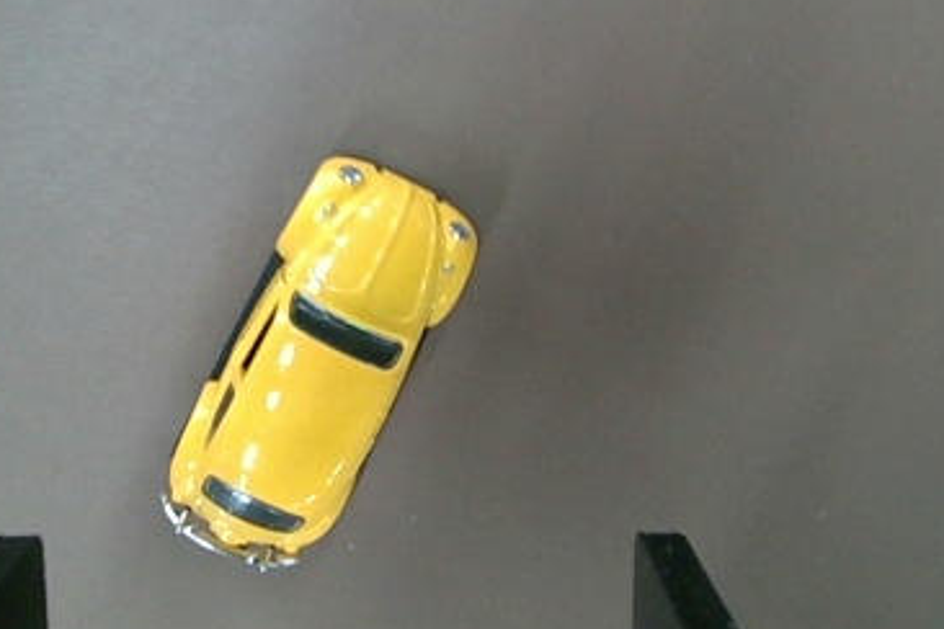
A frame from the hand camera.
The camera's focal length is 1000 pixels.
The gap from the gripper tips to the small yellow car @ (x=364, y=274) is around 9 centimeters.
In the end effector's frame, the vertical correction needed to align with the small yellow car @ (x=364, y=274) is 3 centimeters up.
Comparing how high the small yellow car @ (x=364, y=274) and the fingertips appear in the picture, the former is higher.
